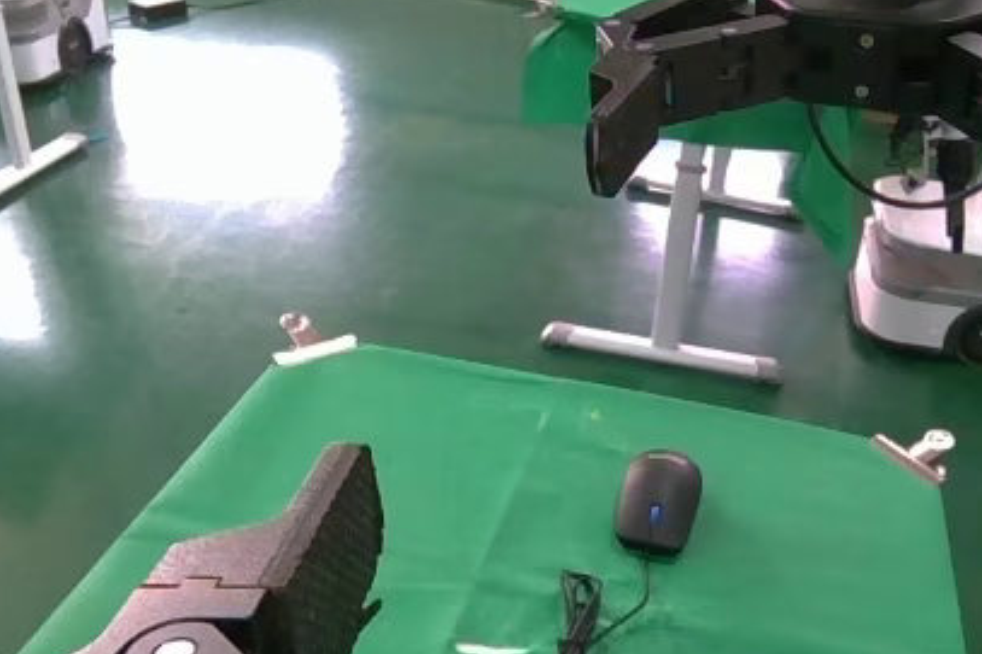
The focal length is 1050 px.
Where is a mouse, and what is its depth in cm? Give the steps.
Pixel: (667, 483)
Edge pixels: (620, 492), (695, 512)
Apparent size = sqrt((695 - 620)^2 + (512 - 492)^2) = 78 px
Real size: about 5.6 cm
Depth = focal length * real size / apparent size = 1050 * 5.6 / 78 = 75.4 cm
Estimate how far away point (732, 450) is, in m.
0.872
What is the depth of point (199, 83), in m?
3.563
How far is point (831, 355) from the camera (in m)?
2.527
